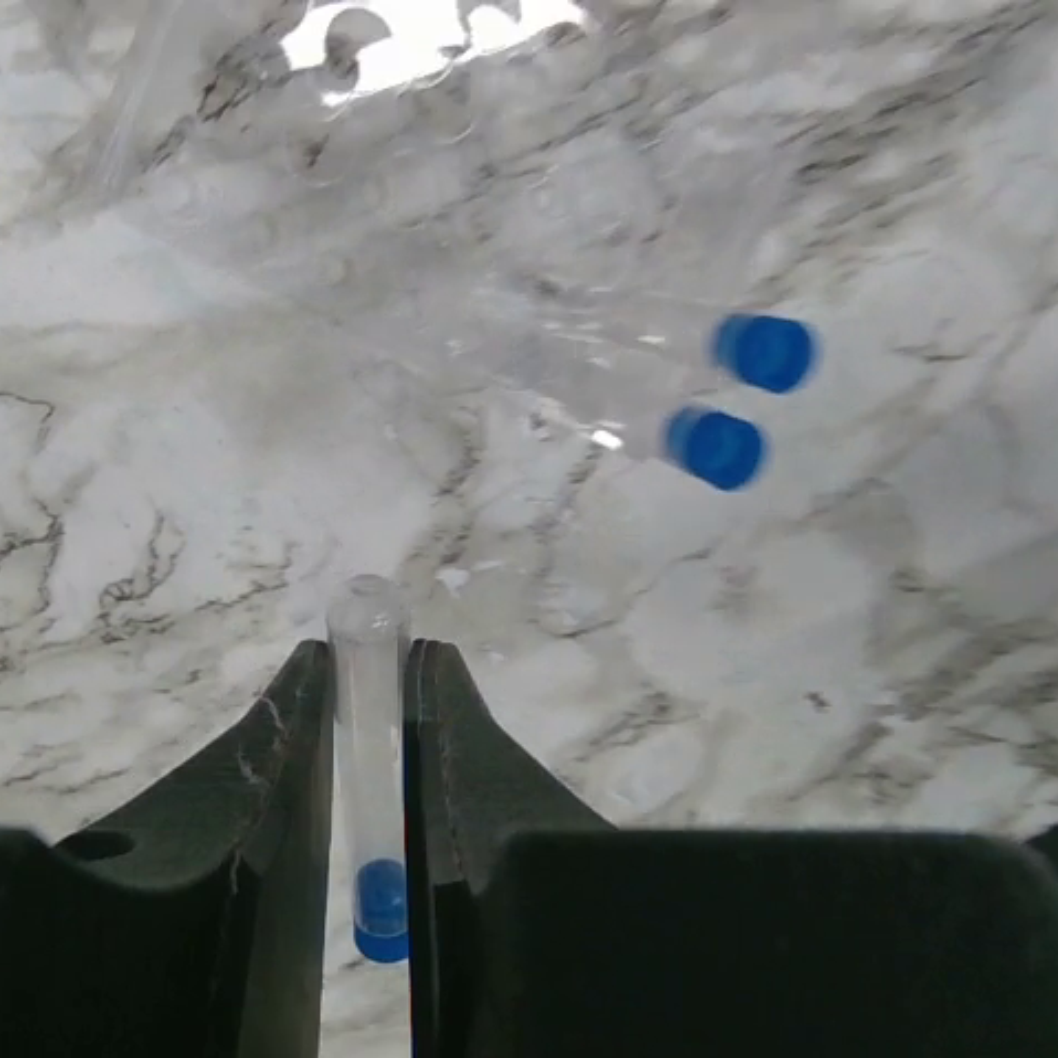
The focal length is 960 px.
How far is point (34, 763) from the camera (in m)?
0.242
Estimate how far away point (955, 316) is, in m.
0.271
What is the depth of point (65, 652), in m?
0.235
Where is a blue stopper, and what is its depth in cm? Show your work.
Location: (765, 343)
Edge pixels: (713, 339), (812, 363)
Span in the image = √((812 − 713)² + (363 − 339)²) = 102 px
Physical span ≈ 1.7 cm
Depth = focal length × physical span ÷ span in the image = 960 × 1.7 ÷ 102 = 16.0 cm
